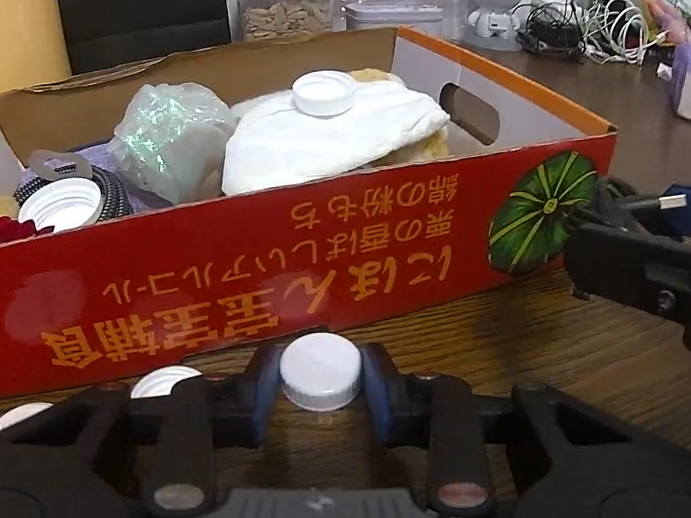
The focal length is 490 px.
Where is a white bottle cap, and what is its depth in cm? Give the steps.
Location: (320, 94)
Opposite edges: (293, 94), (355, 94)
Size in pixels = 355 − 293 = 62 px
Actual size ≈ 2.9 cm
Depth = focal length × actual size / size in pixels = 490 × 2.9 / 62 = 22.9 cm
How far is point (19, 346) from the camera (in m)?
0.142
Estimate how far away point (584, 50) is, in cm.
59.3
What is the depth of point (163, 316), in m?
0.154
